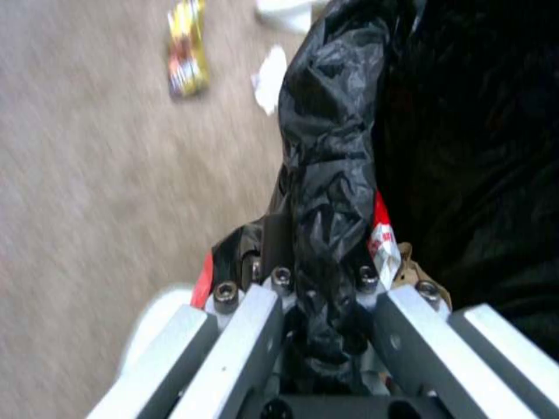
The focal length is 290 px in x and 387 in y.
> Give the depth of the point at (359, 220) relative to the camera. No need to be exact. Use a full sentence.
From the viewpoint of this photo, the point at (359, 220) is 10 cm away.
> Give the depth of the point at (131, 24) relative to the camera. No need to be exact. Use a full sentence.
From the viewpoint of this photo, the point at (131, 24) is 54 cm away.
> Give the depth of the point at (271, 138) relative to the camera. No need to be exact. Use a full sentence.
From the viewpoint of this photo, the point at (271, 138) is 51 cm away.
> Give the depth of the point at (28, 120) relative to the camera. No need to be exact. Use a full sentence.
From the viewpoint of this photo, the point at (28, 120) is 41 cm away.
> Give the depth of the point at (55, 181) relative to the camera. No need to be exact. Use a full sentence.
From the viewpoint of this photo, the point at (55, 181) is 39 cm away.
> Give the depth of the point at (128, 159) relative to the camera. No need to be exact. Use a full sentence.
From the viewpoint of this photo, the point at (128, 159) is 43 cm away.
